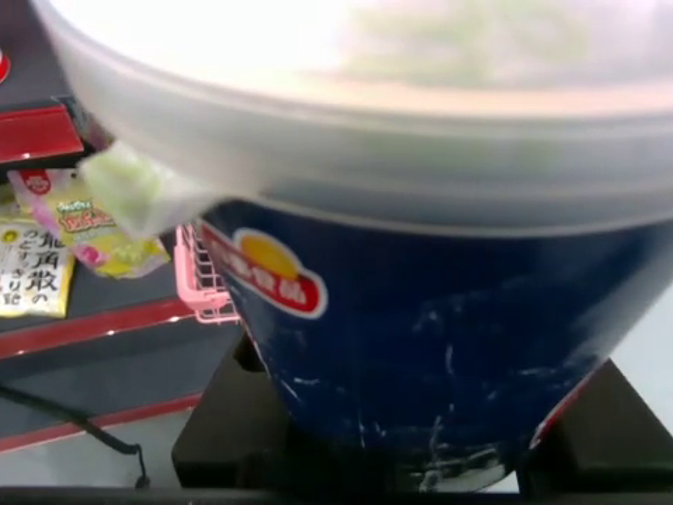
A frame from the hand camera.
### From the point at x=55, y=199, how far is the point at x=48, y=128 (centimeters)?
About 29.5 centimeters apart.

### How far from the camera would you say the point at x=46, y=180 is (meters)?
Depth: 0.660 meters.

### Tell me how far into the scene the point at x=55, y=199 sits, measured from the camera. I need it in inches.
It's about 26.3 inches away.

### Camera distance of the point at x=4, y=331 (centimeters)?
74.8 centimeters, roughly.

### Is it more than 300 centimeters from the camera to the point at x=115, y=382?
no

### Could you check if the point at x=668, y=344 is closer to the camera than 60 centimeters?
no

